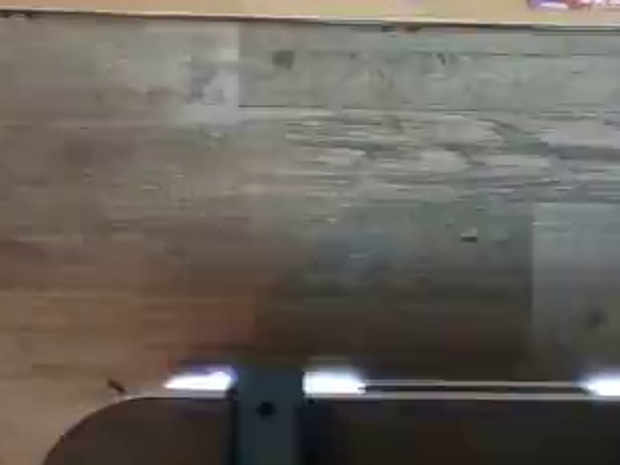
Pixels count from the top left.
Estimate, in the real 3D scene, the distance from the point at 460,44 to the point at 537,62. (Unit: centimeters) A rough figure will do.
about 7 cm
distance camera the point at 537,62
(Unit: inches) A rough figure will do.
about 39 in
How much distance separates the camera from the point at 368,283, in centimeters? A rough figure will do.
about 101 cm
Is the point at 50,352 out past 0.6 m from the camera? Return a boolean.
true
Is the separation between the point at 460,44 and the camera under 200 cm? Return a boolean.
true
